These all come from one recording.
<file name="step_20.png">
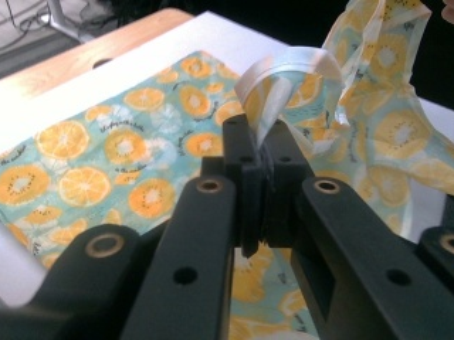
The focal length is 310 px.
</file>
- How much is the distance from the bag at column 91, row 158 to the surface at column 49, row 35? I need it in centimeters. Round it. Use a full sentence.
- Going straight from the bag at column 91, row 158 to the surface at column 49, row 35 covers 174 cm.
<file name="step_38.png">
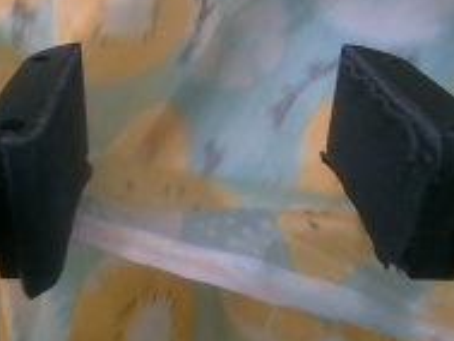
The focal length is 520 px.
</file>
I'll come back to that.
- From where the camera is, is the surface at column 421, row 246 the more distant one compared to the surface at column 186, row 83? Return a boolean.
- false
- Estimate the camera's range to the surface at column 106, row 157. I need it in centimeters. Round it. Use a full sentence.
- The distance from the camera to the surface at column 106, row 157 is 16 cm.
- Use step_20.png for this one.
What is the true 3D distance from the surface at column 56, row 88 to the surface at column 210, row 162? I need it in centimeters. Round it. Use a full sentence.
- From the surface at column 56, row 88 to the surface at column 210, row 162 it is 42 cm.
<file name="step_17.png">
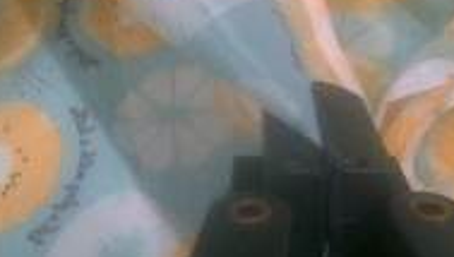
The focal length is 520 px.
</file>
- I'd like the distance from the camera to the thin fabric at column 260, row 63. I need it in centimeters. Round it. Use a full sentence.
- The depth of the thin fabric at column 260, row 63 is 10 cm.
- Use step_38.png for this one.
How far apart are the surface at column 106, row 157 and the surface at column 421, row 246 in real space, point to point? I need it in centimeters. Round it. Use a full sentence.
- The Euclidean distance from the surface at column 106, row 157 to the surface at column 421, row 246 measures 10 cm.
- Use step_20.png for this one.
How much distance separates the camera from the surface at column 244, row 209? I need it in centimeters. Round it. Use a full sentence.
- The surface at column 244, row 209 sits 9 cm from the camera.
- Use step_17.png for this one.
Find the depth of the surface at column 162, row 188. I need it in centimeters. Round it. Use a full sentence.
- The distance from the camera to the surface at column 162, row 188 is 16 cm.
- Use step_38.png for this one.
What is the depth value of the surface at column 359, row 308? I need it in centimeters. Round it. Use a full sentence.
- Along the camera's viewing axis, the surface at column 359, row 308 is 15 cm out.
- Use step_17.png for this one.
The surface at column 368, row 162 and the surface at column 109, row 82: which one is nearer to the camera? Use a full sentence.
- Checking the surface at column 368, row 162 against the surface at column 109, row 82, the one with less depth is the surface at column 368, row 162.
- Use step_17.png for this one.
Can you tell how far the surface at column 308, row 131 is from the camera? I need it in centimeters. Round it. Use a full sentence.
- In camera coordinates, the surface at column 308, row 131 has a depth of 9 cm.
